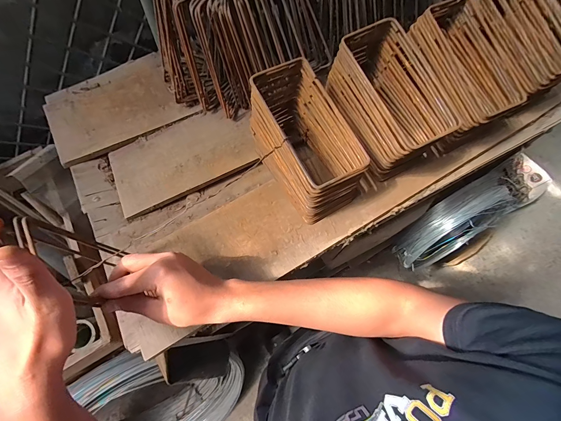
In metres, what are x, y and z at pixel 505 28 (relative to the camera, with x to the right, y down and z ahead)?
(0.383, -0.310, 0.493)

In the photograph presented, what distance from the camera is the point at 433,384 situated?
226 mm

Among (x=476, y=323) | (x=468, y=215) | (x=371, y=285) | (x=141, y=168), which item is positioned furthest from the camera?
(x=468, y=215)

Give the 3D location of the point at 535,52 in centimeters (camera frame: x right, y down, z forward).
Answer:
(42.7, -26.6, 48.7)

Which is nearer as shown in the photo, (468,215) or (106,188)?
(106,188)

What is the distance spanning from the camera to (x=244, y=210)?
0.497 m

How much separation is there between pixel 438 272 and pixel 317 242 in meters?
1.264

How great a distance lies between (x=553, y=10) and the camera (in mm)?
491

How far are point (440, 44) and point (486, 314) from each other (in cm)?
40.8

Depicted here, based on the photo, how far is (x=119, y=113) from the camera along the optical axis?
0.595 meters

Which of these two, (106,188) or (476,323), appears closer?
(476,323)

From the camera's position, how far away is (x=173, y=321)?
1.026ft

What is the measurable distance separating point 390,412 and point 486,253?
61.84 inches

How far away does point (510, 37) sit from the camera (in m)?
0.492

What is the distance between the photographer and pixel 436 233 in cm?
76.8

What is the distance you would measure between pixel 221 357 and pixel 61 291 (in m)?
0.833

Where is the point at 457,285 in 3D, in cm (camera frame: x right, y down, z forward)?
(90.4, 38.3, 145.4)

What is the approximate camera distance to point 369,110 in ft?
1.439

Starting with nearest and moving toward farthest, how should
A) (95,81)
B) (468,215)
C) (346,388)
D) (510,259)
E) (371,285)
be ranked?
(346,388) < (371,285) < (95,81) < (468,215) < (510,259)

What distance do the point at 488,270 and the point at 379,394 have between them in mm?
1544

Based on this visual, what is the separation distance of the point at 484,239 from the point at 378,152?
135.3cm

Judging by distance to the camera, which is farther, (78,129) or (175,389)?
(175,389)

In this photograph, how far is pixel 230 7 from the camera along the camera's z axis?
1.390 feet
